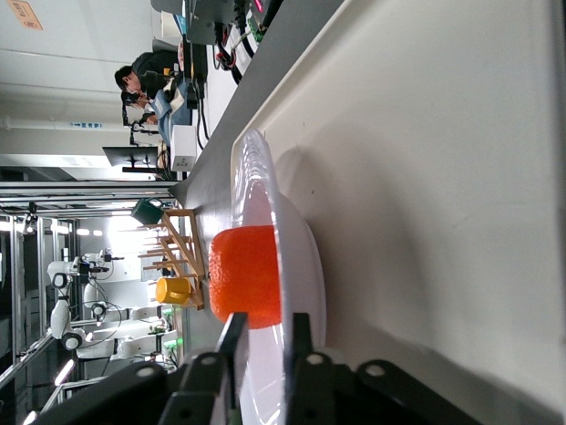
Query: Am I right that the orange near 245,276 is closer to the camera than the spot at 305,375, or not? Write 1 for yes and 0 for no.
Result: 0
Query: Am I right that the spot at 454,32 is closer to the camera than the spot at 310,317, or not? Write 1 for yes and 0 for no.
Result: 1
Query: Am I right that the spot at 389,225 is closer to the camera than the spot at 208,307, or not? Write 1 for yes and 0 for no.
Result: 1
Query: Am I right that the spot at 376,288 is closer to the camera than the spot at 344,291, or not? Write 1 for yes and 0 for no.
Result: 1
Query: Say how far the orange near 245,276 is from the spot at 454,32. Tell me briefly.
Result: The distance is about 149 millimeters.
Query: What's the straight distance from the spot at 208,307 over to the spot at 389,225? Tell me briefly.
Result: The distance is about 694 millimeters.
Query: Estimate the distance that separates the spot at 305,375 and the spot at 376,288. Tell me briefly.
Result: It's about 71 millimeters.
